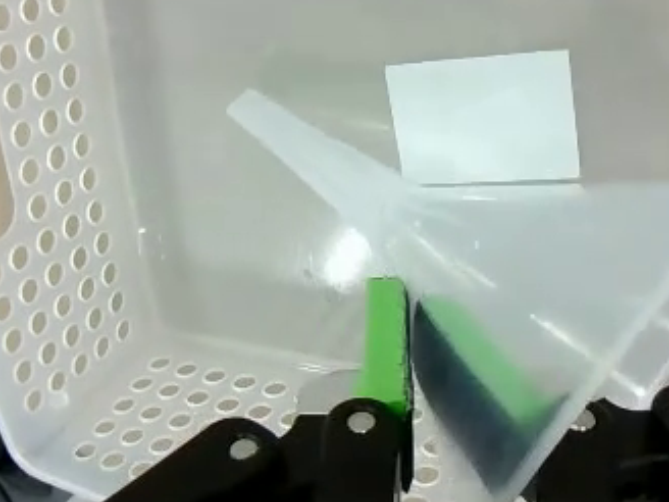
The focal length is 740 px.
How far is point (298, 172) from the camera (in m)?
0.215
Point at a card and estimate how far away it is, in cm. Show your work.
Location: (486, 115)
Edge pixels: (394, 130), (573, 114)
Apparent size = √((573 − 394)² + (130 − 114)²) = 180 px
Real size ≈ 4.9 cm
Distance = focal length × real size ÷ apparent size = 740 × 4.9 ÷ 180 = 20.1 cm
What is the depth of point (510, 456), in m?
0.104
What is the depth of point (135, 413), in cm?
23.0
